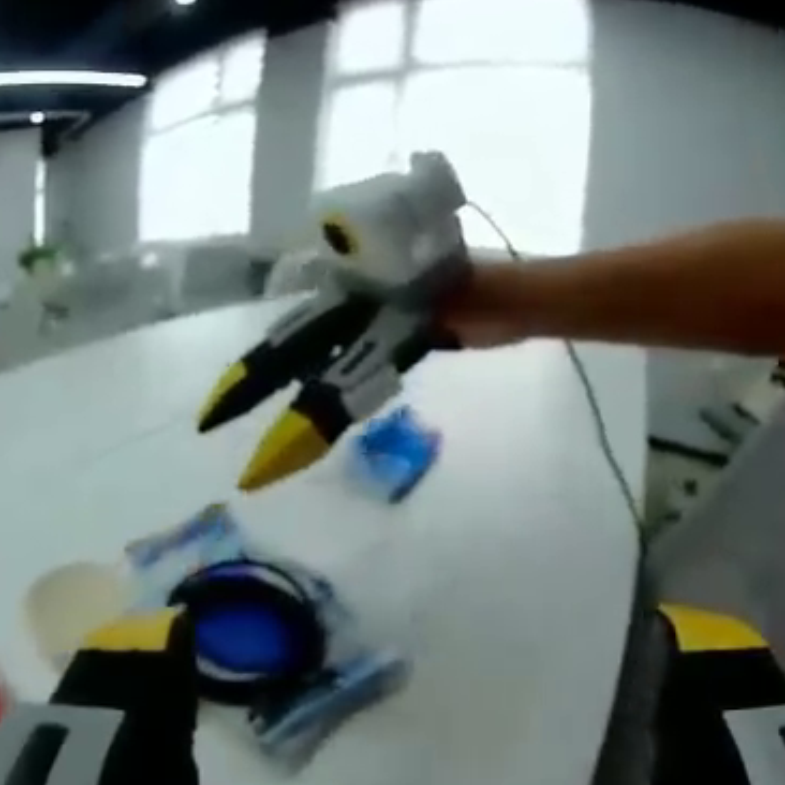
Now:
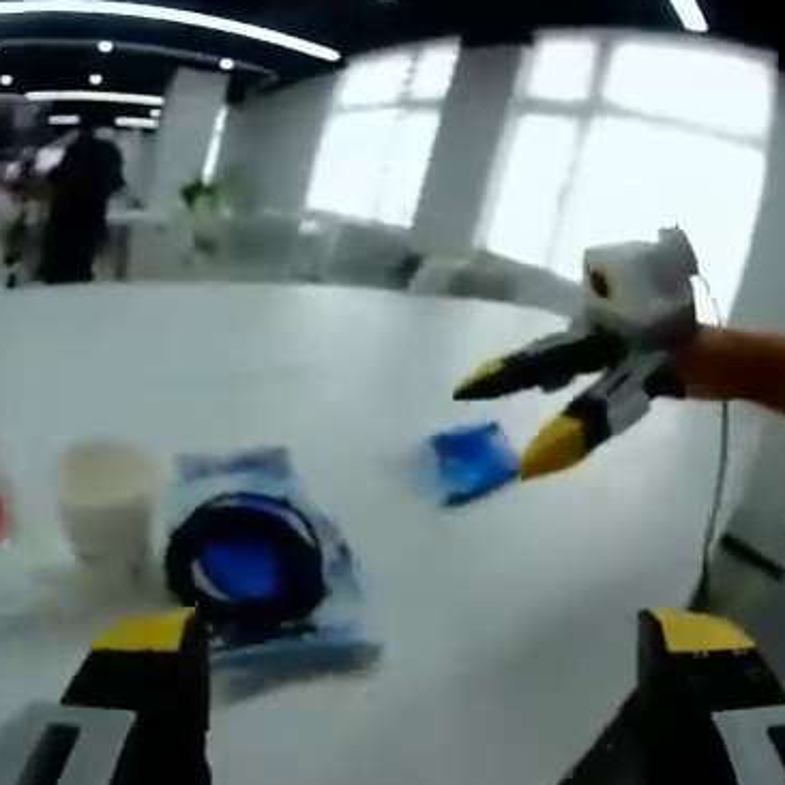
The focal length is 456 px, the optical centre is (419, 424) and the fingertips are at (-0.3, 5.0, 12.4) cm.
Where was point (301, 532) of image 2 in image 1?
[277, 583]
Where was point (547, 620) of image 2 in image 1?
[525, 581]
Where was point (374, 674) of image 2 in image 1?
[401, 695]
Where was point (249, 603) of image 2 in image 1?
[266, 673]
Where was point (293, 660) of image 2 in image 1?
[331, 711]
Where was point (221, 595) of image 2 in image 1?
[237, 675]
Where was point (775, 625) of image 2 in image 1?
[737, 517]
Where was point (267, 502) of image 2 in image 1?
[230, 566]
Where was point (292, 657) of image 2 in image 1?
[329, 708]
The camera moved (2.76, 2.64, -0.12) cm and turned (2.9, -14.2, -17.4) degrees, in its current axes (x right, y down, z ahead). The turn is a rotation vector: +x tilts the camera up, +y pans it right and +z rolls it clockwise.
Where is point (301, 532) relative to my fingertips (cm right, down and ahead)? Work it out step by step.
In image 1: (277, 583)
Lens distortion: too large to triangulate
Depth by eye ≈ 32.1 cm
Right of the camera ≈ -8.7 cm
Down from the camera ≈ 8.0 cm
From the fingertips = (right, down, depth) - fingertips = (-8.7, 8.0, 32.1) - (-0.3, 5.0, 12.4) = (-8.4, 3.0, 19.7) cm
If I closed now, would that point be between the fingertips? no
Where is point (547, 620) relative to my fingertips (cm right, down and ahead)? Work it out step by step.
In image 1: (525, 581)
Lens distortion: too large to triangulate
Depth by eye ≈ 31.7 cm
Right of the camera ≈ 9.9 cm
Down from the camera ≈ 15.1 cm
From the fingertips = (right, down, depth) - fingertips = (9.9, 15.1, 31.7) - (-0.3, 5.0, 12.4) = (10.2, 10.1, 19.3) cm
If I closed now, would that point be between the fingertips? no
